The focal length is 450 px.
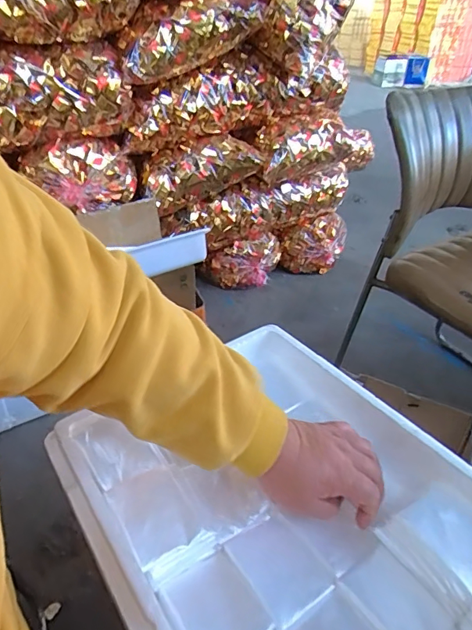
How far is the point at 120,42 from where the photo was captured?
1.022m

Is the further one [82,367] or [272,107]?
[272,107]

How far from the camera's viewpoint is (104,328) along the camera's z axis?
11.29 inches

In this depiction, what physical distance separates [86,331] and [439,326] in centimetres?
129.9

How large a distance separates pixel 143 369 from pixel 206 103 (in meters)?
1.055

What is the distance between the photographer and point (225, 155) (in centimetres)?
124.1

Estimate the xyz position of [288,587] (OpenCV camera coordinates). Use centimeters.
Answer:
(4.6, 23.7, 39.8)

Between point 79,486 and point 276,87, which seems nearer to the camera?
point 79,486

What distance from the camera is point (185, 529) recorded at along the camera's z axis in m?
0.407

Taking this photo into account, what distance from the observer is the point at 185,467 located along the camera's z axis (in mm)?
471

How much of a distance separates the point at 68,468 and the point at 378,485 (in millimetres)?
296

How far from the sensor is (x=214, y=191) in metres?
1.278

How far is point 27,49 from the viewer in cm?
96.8

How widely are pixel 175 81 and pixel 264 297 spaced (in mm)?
731

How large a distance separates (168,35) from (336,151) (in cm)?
61.7

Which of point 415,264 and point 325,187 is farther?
point 325,187

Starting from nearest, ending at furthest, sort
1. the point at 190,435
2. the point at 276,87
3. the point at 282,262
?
the point at 190,435 → the point at 276,87 → the point at 282,262

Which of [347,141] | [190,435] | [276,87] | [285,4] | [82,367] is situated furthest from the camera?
[347,141]

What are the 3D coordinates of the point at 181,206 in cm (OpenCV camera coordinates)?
(-15.5, -31.0, 125.5)

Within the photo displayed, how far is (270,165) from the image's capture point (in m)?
1.293

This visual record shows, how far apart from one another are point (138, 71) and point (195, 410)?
3.141ft

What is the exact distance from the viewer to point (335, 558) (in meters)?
0.421

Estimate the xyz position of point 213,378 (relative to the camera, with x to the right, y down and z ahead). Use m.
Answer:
(-0.018, 0.049, 0.352)
